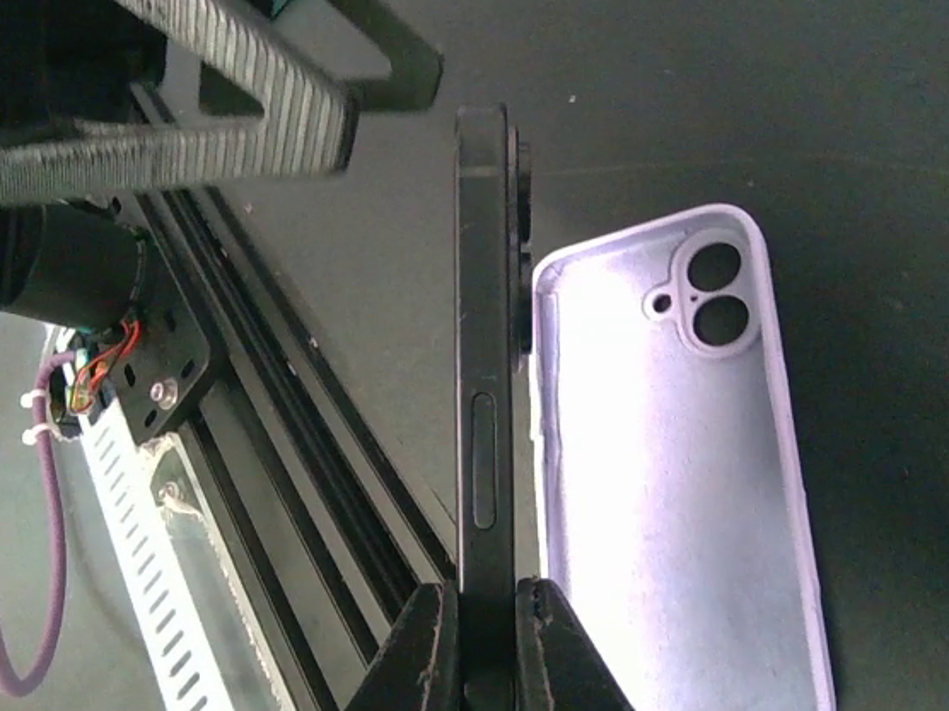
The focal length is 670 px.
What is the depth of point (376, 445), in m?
0.27
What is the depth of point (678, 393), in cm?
20.1
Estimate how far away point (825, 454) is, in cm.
17.8
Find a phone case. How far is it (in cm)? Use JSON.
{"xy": [680, 553], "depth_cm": 19.2}
